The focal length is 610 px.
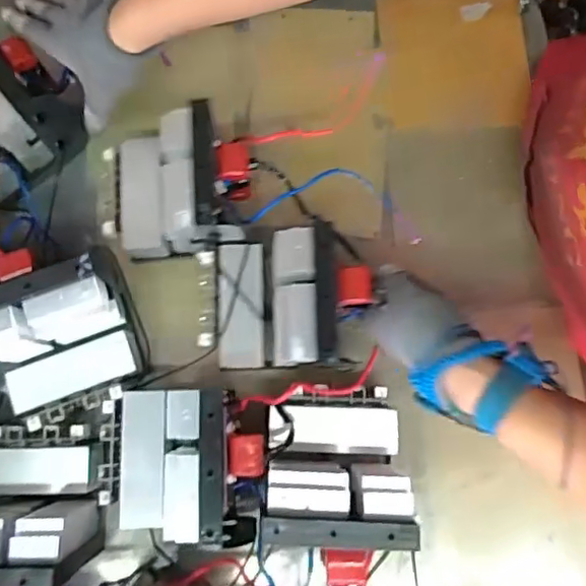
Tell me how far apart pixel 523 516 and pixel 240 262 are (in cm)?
32.2

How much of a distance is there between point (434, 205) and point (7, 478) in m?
0.43

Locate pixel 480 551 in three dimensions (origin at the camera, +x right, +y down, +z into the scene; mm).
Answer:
(155, 212, 535)

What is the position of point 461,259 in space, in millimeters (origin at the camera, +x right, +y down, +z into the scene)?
(156, -33, 568)

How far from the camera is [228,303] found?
1.640 feet

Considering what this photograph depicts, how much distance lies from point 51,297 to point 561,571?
467mm

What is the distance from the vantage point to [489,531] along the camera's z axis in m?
0.54

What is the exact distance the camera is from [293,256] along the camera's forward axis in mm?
459

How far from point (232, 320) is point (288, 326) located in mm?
60

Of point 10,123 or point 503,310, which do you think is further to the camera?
point 503,310

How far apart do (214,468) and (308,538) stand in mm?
77

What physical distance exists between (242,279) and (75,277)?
13.2 centimetres

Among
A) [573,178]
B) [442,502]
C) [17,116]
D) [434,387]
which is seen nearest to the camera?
[573,178]

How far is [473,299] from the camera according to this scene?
0.56m

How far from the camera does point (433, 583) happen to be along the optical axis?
529 millimetres

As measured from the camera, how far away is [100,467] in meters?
0.49

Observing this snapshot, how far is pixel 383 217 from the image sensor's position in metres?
0.57

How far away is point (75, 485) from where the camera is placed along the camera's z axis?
19.06 inches

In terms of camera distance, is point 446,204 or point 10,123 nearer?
point 10,123

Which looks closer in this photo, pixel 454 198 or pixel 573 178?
pixel 573 178

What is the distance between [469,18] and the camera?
0.60m

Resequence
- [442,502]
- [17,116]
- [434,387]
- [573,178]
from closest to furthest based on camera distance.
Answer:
[573,178], [434,387], [17,116], [442,502]

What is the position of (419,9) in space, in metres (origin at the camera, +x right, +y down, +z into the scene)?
(0.129, -0.287, 0.591)
